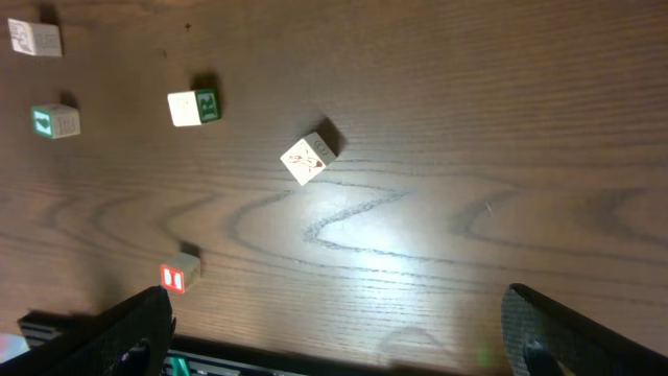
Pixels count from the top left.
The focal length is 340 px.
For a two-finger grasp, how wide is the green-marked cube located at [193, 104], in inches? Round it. About 1 in.
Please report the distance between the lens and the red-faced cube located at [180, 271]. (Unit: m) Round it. About 0.37 m.
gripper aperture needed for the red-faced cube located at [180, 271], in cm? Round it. About 4 cm.
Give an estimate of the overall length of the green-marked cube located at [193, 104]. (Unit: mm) About 42 mm.
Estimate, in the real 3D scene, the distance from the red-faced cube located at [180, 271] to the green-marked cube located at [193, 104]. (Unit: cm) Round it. About 19 cm.
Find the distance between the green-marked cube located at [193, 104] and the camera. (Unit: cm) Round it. About 30 cm.
